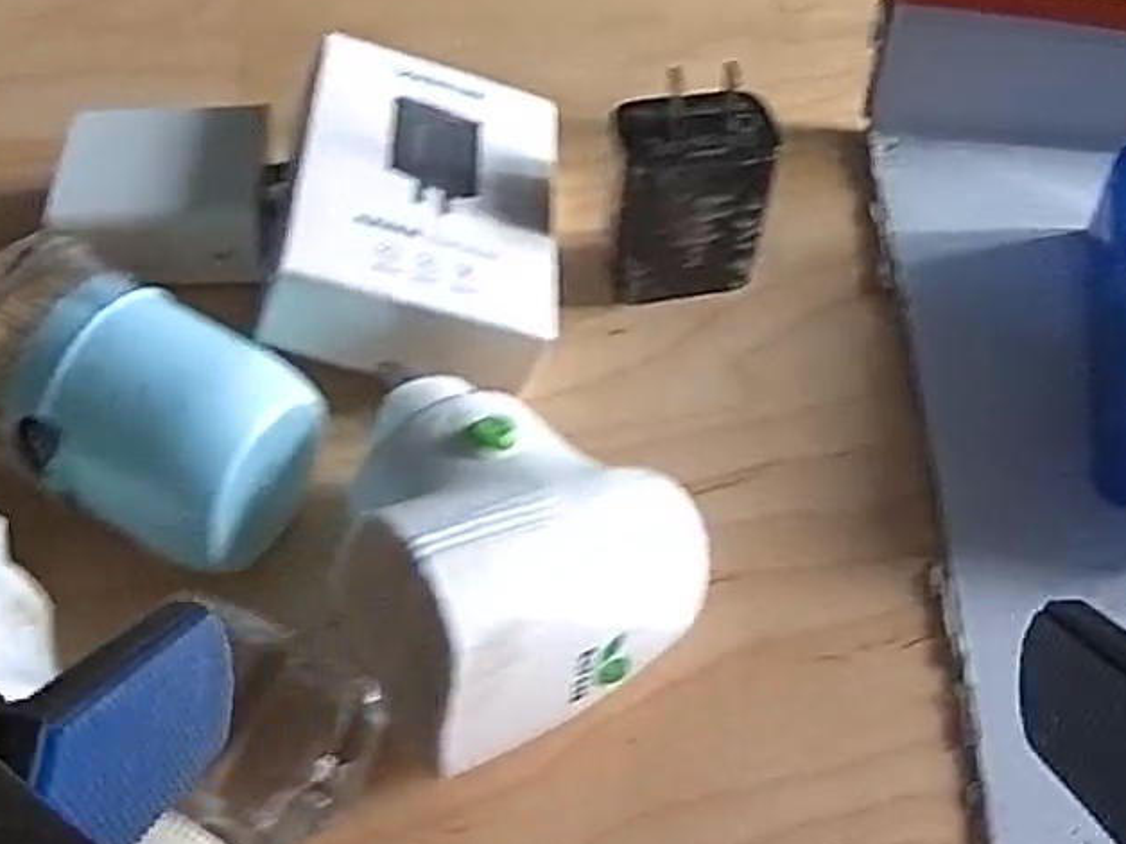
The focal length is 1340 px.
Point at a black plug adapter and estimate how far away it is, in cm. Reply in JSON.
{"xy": [696, 198], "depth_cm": 28.8}
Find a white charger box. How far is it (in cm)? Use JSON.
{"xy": [415, 212], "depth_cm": 27.6}
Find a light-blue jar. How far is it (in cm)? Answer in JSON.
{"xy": [146, 400], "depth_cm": 22.9}
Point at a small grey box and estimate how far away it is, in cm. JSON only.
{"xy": [155, 194], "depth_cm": 28.6}
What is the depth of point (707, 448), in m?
0.285
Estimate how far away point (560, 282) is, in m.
0.312
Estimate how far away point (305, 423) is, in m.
0.247
